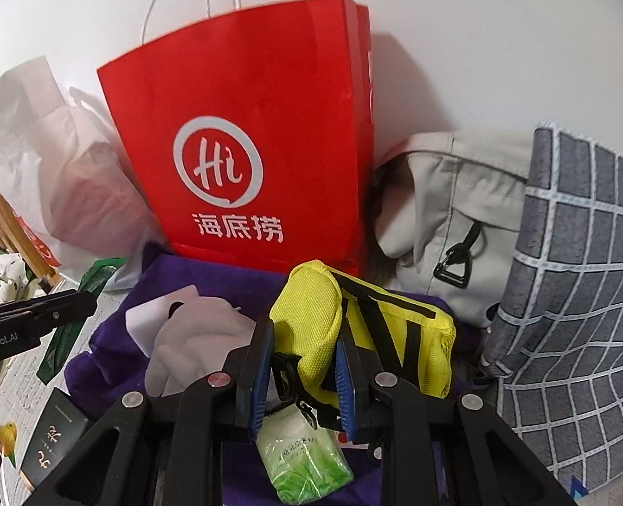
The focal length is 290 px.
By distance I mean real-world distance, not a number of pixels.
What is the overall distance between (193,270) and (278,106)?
0.21 m

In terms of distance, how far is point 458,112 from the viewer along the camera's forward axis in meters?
0.25

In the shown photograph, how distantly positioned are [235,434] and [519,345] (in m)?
0.20

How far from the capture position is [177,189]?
0.25 meters

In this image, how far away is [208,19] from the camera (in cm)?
13.5

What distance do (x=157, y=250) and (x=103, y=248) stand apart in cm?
7.2

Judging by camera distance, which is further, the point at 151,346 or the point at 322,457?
the point at 151,346

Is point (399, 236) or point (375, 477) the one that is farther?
point (399, 236)

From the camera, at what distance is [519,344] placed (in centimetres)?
16.3

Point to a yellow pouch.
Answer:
(357, 331)

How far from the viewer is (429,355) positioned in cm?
11.8

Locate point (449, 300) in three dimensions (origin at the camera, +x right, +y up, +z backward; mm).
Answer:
(125, -43, -235)

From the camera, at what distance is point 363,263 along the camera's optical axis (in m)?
0.28

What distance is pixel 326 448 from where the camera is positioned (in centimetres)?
16.7

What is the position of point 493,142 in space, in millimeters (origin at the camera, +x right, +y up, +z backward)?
(136, 82, -170)

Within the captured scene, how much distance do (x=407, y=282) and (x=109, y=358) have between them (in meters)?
0.32

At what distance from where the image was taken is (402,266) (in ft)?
0.95
